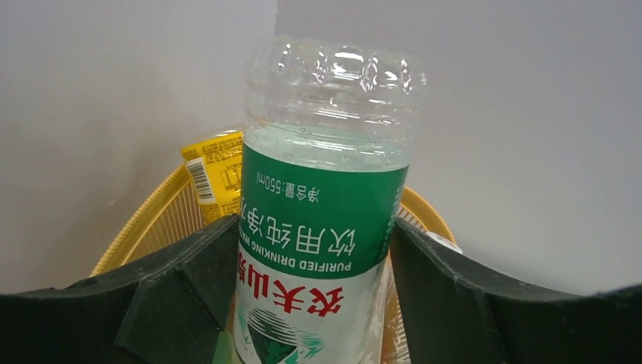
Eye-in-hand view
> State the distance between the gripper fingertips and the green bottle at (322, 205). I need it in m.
approx 0.044 m
